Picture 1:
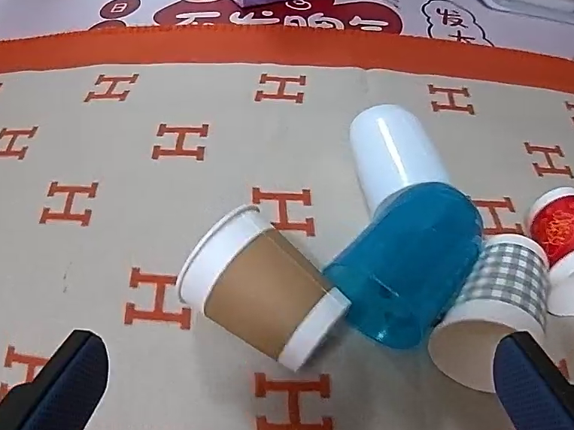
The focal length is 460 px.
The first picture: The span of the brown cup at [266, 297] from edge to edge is 0.063 metres.
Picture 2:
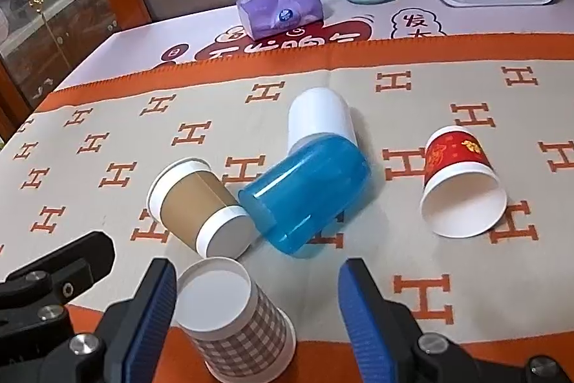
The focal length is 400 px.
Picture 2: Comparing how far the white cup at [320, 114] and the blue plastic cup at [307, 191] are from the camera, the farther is the white cup.
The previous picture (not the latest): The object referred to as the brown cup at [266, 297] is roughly 0.088 metres long.
